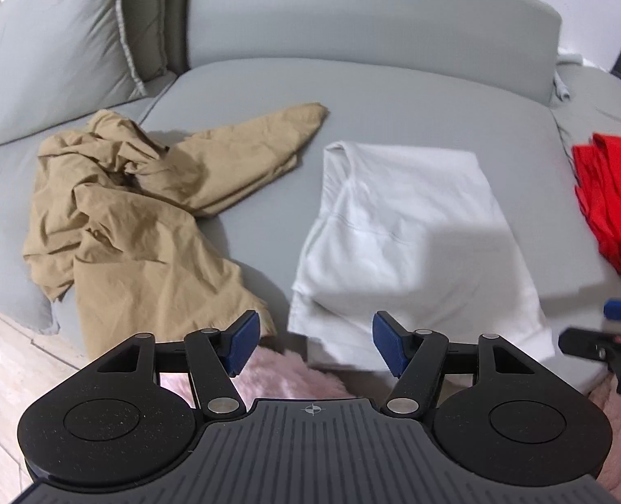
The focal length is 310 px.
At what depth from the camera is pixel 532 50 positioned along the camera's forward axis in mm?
419

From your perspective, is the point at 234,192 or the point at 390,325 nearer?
the point at 390,325

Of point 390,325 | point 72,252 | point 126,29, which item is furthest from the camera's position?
point 126,29

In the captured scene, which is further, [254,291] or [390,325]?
[254,291]

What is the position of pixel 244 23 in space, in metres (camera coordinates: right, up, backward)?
(-0.147, 0.496, -0.512)

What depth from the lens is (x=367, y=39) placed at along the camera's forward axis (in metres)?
0.505

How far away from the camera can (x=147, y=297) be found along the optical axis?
0.763ft

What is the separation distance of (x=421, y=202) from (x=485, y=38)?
1.592 feet

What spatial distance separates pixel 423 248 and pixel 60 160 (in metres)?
0.389

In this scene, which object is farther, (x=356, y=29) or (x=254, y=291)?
(x=356, y=29)

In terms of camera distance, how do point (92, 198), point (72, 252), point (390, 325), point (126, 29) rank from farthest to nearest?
point (126, 29), point (72, 252), point (92, 198), point (390, 325)

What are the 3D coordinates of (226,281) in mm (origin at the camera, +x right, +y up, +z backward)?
(-69, -24, -244)

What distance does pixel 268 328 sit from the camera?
0.217m

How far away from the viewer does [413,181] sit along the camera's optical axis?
32.5cm

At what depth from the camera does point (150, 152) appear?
0.270m

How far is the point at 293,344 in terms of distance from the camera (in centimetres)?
23.5

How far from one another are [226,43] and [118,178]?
0.482 m

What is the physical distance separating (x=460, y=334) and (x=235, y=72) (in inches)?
23.21

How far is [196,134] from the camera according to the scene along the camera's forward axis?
38.1 centimetres

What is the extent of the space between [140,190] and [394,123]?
0.349 meters

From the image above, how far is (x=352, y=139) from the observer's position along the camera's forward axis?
0.385 m

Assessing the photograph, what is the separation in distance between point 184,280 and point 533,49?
0.781 meters

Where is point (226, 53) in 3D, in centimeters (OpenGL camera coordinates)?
(-19.1, 44.8, -56.1)
